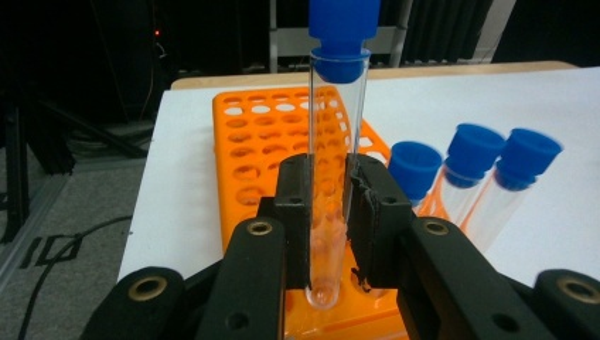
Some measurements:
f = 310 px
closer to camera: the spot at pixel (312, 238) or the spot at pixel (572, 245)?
spot at pixel (312, 238)
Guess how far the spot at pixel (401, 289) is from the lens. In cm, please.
7.5
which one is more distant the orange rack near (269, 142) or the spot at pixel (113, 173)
spot at pixel (113, 173)
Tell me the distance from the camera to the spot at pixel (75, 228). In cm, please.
98.9
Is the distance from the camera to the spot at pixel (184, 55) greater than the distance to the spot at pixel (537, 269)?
yes
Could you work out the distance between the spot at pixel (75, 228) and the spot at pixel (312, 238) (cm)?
117.2
